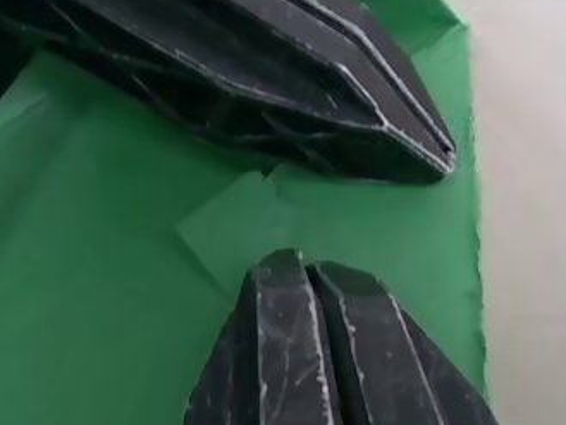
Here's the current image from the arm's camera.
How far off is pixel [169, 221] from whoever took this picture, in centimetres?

11 cm.

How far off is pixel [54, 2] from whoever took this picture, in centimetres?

9 cm.

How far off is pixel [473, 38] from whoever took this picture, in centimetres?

13 cm.

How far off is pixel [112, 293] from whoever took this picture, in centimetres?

11 cm.

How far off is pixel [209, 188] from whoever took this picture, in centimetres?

12 cm.

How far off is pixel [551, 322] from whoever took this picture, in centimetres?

10 cm.

